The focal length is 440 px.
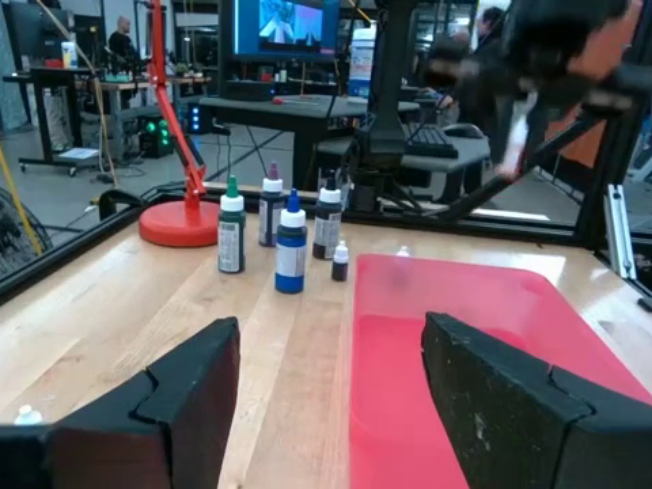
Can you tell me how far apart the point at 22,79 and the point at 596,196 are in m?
3.631

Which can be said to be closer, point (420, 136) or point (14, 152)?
point (420, 136)

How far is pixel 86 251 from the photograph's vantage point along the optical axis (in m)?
0.567

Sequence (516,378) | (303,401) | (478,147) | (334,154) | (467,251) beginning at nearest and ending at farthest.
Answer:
(516,378) < (303,401) < (467,251) < (334,154) < (478,147)

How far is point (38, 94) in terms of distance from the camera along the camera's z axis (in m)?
3.093

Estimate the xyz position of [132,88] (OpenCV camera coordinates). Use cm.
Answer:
(-158.5, -127.3, 347.1)

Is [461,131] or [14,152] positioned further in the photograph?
[14,152]

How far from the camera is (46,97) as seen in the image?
324.8cm

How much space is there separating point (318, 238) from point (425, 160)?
48.9 cm

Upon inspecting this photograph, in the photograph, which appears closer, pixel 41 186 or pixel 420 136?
pixel 420 136

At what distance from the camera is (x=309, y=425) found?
329mm

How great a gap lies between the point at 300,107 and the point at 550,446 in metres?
1.182

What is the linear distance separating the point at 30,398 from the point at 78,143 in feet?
12.193

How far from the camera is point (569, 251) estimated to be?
73.5 centimetres

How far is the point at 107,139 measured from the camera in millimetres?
3386

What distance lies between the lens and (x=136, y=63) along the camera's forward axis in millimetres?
3551

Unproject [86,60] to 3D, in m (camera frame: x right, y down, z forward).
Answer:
(-1.756, -1.349, 3.070)

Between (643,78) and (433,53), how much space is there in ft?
0.540

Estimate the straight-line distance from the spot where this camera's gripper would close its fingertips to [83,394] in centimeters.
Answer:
30.7

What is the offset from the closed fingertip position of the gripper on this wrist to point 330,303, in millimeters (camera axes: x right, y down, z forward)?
(4, 48, 397)

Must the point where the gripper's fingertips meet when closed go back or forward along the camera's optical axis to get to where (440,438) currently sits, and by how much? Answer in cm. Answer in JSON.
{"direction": "forward", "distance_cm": 22.4}

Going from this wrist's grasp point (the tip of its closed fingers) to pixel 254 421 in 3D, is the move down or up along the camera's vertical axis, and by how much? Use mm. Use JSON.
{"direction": "down", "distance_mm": 114}

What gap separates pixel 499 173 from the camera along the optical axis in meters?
0.389

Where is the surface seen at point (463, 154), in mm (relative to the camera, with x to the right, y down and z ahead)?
(332, -219, 1103)

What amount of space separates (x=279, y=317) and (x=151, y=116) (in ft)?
12.384

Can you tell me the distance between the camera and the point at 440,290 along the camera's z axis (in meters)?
0.482

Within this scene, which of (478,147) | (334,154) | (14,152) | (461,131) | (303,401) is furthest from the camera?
(14,152)
